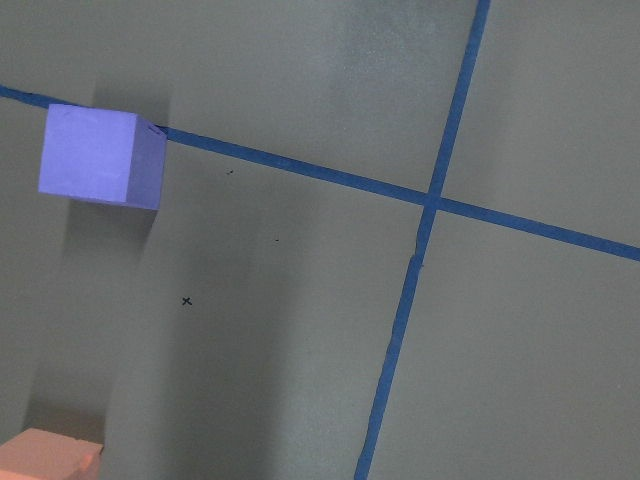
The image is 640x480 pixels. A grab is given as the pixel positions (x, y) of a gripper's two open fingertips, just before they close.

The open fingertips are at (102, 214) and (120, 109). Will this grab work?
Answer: Yes

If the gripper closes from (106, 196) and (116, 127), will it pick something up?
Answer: No

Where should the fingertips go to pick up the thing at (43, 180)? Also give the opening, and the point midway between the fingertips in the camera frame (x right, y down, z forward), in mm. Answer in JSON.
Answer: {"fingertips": [[85, 212], [131, 109]], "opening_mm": 81, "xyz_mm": [-154, -56, 335]}

